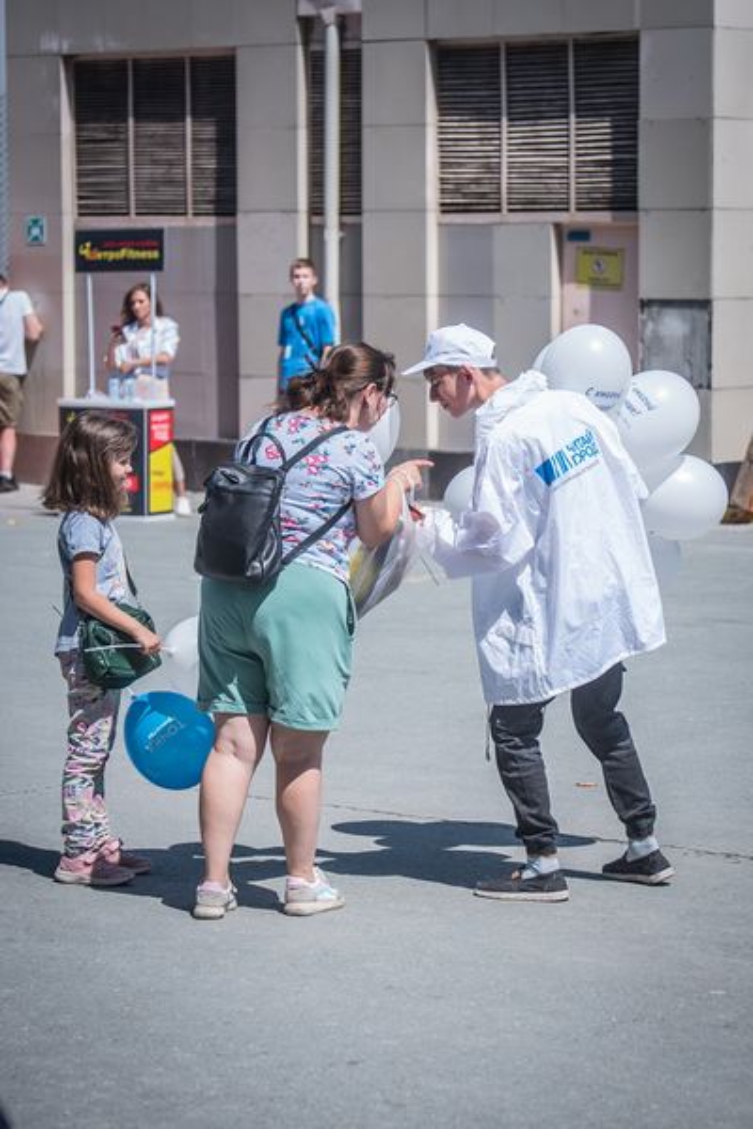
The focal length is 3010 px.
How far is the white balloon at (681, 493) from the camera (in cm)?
1050.4
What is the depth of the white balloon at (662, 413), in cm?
1039.2
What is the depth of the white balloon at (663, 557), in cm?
1068.5
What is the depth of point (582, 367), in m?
10.074
